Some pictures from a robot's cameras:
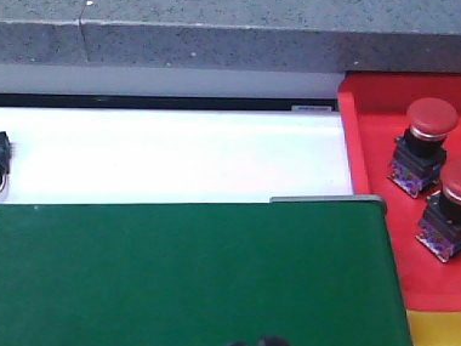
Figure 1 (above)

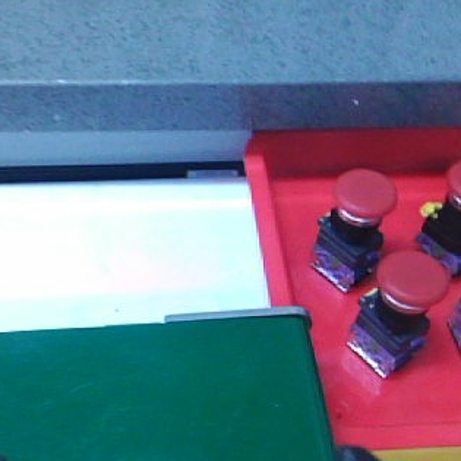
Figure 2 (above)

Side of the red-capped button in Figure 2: right.
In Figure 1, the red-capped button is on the right.
